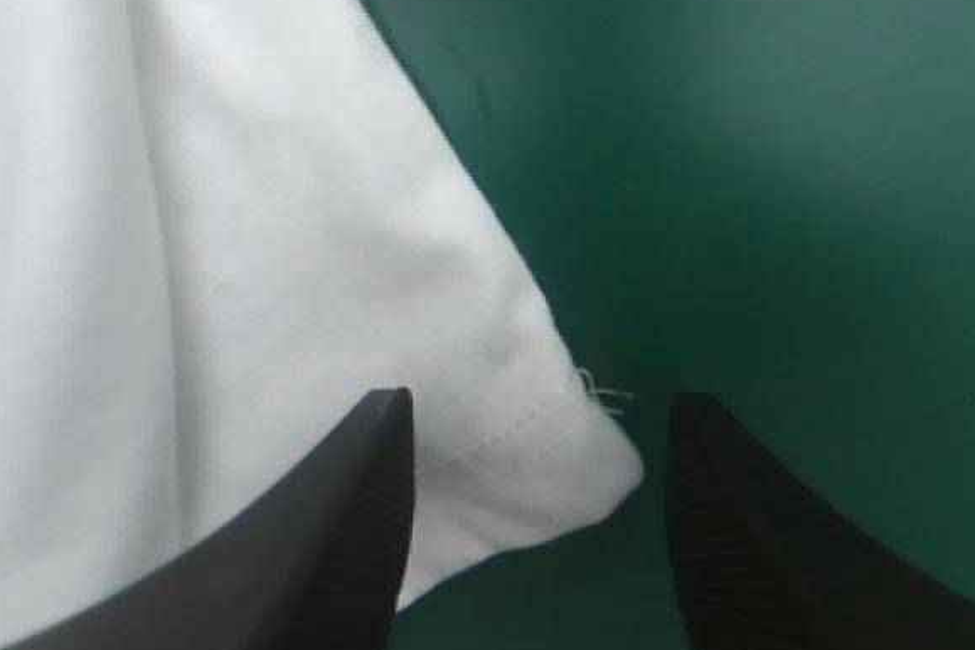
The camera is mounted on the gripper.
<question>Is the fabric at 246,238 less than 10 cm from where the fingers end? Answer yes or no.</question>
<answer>Yes</answer>
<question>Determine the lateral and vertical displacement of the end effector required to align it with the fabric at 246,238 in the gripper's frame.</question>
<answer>4.5 cm left and 2.7 cm up</answer>
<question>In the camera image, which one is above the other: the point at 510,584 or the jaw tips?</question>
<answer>The jaw tips</answer>
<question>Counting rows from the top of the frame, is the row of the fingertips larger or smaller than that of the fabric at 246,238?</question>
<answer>Larger</answer>
